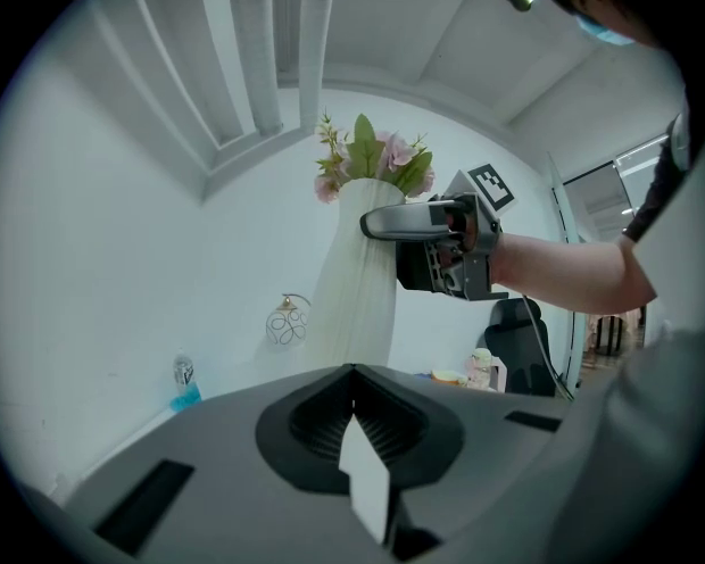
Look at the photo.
### Between the spot at pixel (x=288, y=151) and the vase, which is at greater depth? Answer 'NOT_FOUND' if you can't see it.
The spot at pixel (x=288, y=151).

### How far does the camera sit from the spot at pixel (x=384, y=175)?
15.3 centimeters.

